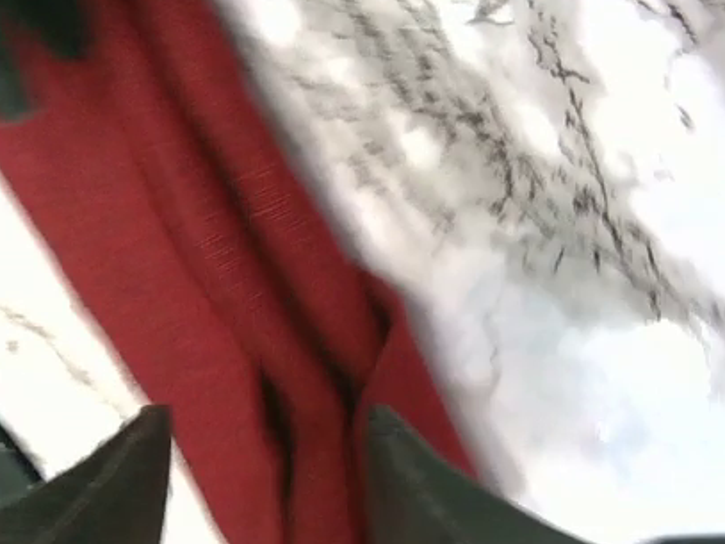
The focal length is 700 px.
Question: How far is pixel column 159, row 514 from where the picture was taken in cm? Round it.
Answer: 13 cm or so.

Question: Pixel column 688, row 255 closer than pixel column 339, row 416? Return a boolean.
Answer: True

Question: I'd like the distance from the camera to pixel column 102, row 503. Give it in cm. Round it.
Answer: Its depth is about 9 cm.

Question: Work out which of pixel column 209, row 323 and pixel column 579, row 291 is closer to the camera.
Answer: Pixel column 579, row 291, by the look of it.

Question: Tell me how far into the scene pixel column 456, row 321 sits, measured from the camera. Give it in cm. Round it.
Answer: Pixel column 456, row 321 sits about 17 cm away.

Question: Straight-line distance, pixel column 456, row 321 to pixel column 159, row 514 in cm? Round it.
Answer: I'd say 8 cm.

